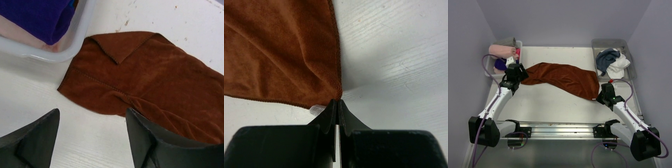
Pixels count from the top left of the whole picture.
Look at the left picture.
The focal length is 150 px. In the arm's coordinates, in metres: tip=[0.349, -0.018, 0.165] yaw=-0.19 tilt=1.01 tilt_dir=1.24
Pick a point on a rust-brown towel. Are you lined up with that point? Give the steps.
Rust-brown towel: pixel (149, 92)
Where the gripper would land if it went straight down: (78, 110)
Error right in the image ≈ 0.153 m
Error up in the image ≈ 0.038 m
Image right, in the arm's axes = (cos(yaw), sin(yaw)) = (cos(-0.19), sin(-0.19)) = (0.982, -0.189)
Image up, in the arm's axes = (-sin(yaw), cos(yaw)) = (0.189, 0.982)
Move = error right × image right + error up × image up = 0.153 × (0.982, -0.189) + 0.038 × (0.189, 0.982) = (0.157, 0.008) m
New position = tip + move = (0.349, -0.018) + (0.157, 0.008) = (0.506, -0.010) m
Length of the move = √(0.157² + 0.008²) = 0.157 m
Lined up (within 0.02 m)? 0.157 ≥ 0.02, so no
